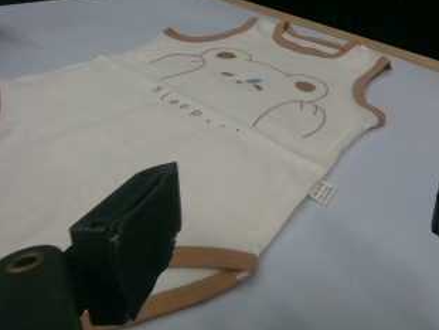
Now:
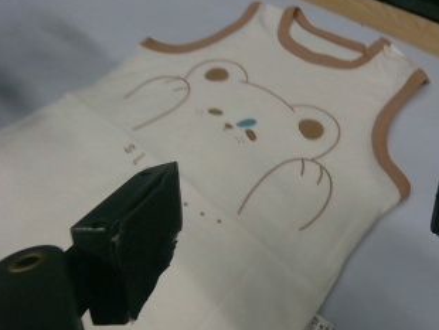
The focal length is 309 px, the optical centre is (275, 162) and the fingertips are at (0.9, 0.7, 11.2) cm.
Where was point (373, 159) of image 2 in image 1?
[355, 102]
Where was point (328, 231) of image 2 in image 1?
[326, 138]
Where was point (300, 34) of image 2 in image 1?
[291, 38]
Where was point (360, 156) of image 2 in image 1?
[345, 101]
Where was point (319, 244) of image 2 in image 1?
[319, 144]
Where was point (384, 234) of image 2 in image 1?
[368, 143]
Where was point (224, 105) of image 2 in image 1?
[234, 71]
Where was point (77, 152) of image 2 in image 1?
[112, 88]
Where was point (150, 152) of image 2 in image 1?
[176, 91]
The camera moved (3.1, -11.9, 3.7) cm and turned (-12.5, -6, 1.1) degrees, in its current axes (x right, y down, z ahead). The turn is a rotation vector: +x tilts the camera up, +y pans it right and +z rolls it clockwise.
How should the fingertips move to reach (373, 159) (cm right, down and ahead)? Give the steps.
Match in image 1: (355, 102)
Lens distortion: small
Without the rotation = (355, 102) rotated by (12.5, 6, -1.1) degrees = (396, 22)
Disparity in y = 22 - 159 = -137 px
Pixels from centre = 22 - 162 = -140 px
Depth = (focal length × move down - pixels from centre × move ahead) / disparity = (309 × (-11.9) - (-140) × 3.7) / (-137) = (-3677.1 - (-518)) / (-137) = -3159.1 / (-137) = 23.1 cm
Right of the camera = (x - centre x) × depth / focal length = (373 - 275) × 23.1 / 309 = 7.3 cm
Down from the camera = (y - centre y) × depth / focal length = (159 - 162) × 23.1 / 309 = -0.2 cm
Offset = (right, down, depth) - fingertips = (7.3, -0.2, 23.1) - (0.9, 0.7, 11.2) = (6.4, -0.9, 11.9) cm
Between the fingers? no
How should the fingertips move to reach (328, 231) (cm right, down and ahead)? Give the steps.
Match in image 1: (326, 138)
Lens distortion: small
Without the rotation = (326, 138) rotated by (12.5, 6, -1.1) degrees = (362, 65)
Disparity in y = 65 - 231 = -166 px
Pixels from centre = 65 - 162 = -97 px
Depth = (focal length × move down - pixels from centre × move ahead) / disparity = (309 × (-11.9) - (-97) × 3.7) / (-166) = (-3677.1 - (-358.9)) / (-166) = -3318.2 / (-166) = 20.0 cm
Right of the camera = (x - centre x) × depth / focal length = (328 - 275) × 20.0 / 309 = 3.4 cm
Down from the camera = (y - centre y) × depth / focal length = (231 - 162) × 20.0 / 309 = 4.5 cm
Offset = (right, down, depth) - fingertips = (3.4, 4.5, 20.0) - (0.9, 0.7, 11.2) = (2.5, 3.8, 8.8) cm
Between the fingers? no
